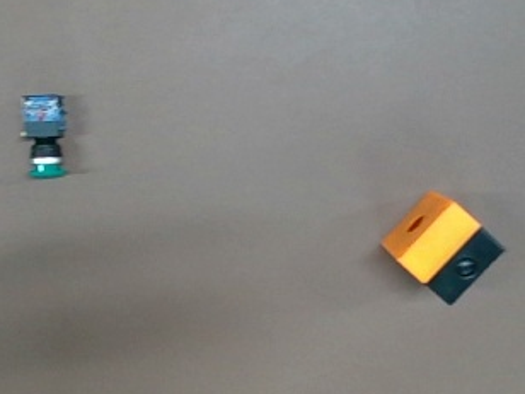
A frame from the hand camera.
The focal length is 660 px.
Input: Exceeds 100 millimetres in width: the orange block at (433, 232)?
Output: No
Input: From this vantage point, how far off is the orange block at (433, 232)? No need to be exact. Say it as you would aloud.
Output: Five hundred eighty millimetres
